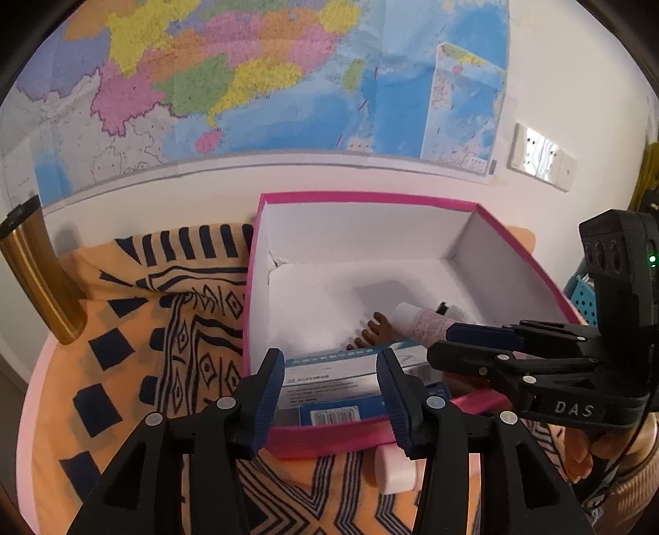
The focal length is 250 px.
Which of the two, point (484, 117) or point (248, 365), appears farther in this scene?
point (484, 117)

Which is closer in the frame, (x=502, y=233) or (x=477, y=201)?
(x=502, y=233)

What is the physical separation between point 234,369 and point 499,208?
48.1cm

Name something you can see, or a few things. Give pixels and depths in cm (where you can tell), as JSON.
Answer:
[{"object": "gold tumbler", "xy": [37, 272]}, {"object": "patterned orange cloth", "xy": [136, 329], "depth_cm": 24.0}]

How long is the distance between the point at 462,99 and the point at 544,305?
0.29 m

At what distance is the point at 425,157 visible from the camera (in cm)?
30.1

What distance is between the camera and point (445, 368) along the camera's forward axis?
0.438 ft

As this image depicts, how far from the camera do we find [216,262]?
300 mm

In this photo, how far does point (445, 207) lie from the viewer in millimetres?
300

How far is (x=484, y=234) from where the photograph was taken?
0.29 m

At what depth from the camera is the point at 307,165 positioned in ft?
0.94

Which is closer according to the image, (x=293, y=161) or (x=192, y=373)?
(x=192, y=373)

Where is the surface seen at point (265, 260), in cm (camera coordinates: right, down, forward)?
(-7.4, -3.3, 28.1)

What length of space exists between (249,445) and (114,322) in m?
0.31

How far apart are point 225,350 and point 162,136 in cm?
26.8

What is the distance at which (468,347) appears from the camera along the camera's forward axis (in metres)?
0.13

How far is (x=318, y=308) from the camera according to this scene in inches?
11.17

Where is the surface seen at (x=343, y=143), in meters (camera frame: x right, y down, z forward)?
(0.016, -0.179, 0.275)
